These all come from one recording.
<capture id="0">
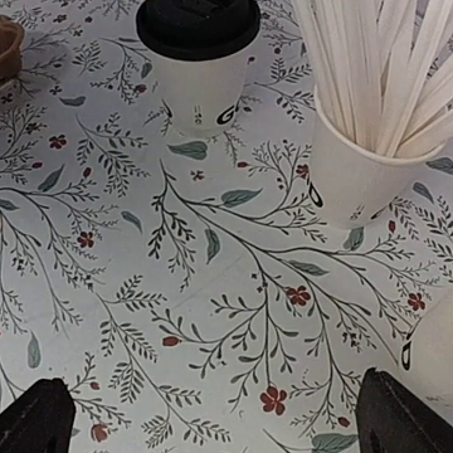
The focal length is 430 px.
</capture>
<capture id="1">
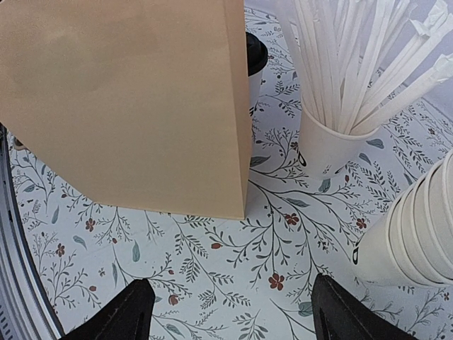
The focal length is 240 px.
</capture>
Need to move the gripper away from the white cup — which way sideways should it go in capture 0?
left
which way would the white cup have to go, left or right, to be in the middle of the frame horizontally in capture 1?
left
